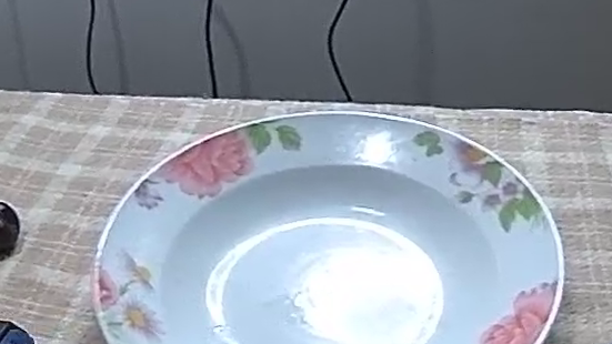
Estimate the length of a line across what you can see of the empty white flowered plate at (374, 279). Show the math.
Physical size ≈ 17.1 cm
Endpoints: (94, 279), (564, 279)
Size in pixels = 564 - 94 = 470 px
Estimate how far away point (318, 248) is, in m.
0.29
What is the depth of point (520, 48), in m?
0.55
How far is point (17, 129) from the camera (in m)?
0.38
